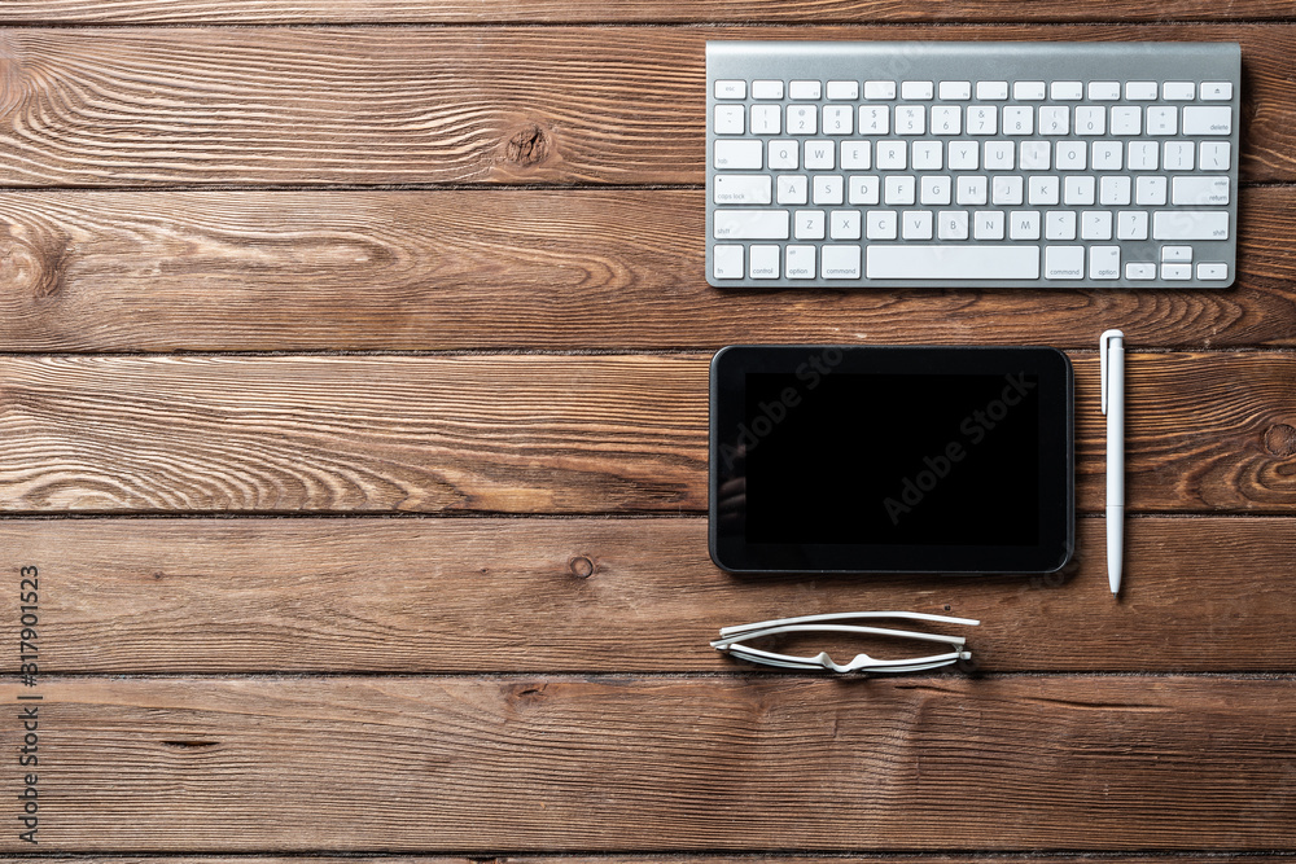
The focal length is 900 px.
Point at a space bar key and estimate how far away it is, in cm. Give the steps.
Location: (951, 262)
Edges: (865, 262), (1038, 262)
Size in pixels = 1038 − 865 = 173 px
Real size ≈ 9.2 cm
Distance = focal length × real size / size in pixels = 900 × 9.2 / 173 = 47.9 cm
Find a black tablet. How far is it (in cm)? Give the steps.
Location: (892, 459)
Edges: (710, 459), (1071, 459)
Size in pixels = 1071 − 710 = 361 px
Real size ≈ 19.0 cm
Distance = focal length × real size / size in pixels = 900 × 19.0 / 361 = 47.4 cm
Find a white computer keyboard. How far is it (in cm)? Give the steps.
Location: (971, 166)
Edges: (706, 162), (1235, 166)
Size in pixels = √((1235 − 706)² + (166 − 162)²) = 529 px
Real size ≈ 28.1 cm
Distance = focal length × real size / size in pixels = 900 × 28.1 / 529 = 47.8 cm
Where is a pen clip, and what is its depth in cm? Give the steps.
Location: (1103, 356)
Edges: (1103, 412), (1111, 330)
Size in pixels = √((1111 − 1103)² + (412 − 330)²) = 82 px
Real size ≈ 4.4 cm
Distance = focal length × real size / size in pixels = 900 × 4.4 / 82 = 48.3 cm
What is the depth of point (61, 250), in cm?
49.3
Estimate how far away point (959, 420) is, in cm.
47.2
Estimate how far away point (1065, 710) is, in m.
0.485
